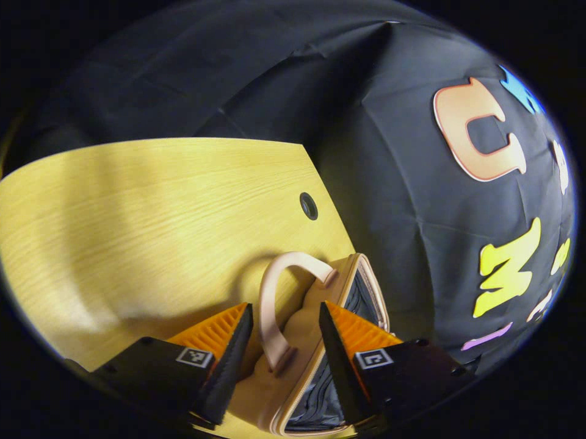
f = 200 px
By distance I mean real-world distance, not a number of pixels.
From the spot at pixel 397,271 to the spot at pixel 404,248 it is 0.08m.
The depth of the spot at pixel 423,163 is 0.34m.
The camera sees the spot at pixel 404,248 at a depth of 0.42m.
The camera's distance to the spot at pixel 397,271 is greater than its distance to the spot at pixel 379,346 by 0.37m.
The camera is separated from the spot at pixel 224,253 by 0.16m.
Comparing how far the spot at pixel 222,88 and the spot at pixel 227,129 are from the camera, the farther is the spot at pixel 227,129.
